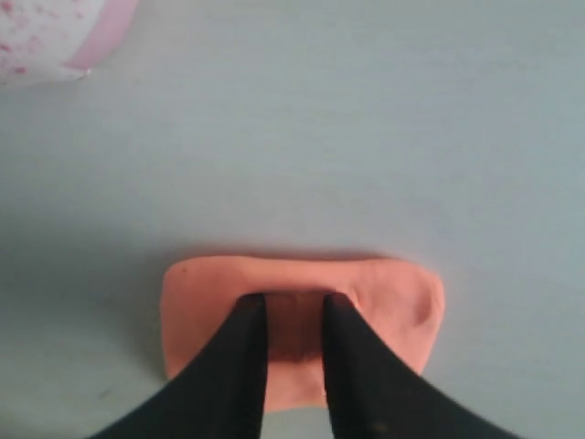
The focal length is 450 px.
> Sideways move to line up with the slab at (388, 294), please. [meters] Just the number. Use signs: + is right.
0.025
